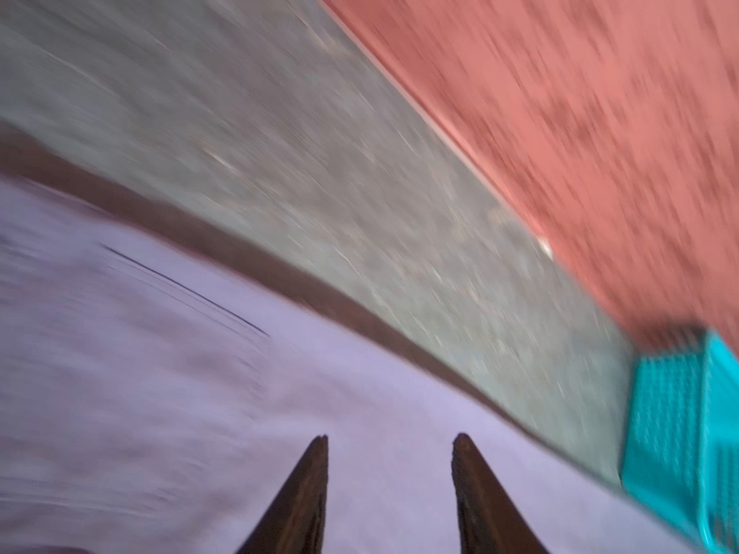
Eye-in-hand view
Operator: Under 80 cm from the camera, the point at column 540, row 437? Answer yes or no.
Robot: yes
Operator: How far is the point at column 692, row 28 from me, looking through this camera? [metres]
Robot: roughly 0.219 m
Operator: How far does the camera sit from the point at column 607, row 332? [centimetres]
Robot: roughly 47.8 cm
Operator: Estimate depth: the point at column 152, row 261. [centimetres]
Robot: roughly 23.5 cm
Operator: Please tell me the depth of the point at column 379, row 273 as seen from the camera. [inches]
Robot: roughly 12.4 in
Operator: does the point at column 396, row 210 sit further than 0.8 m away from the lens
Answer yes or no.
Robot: no
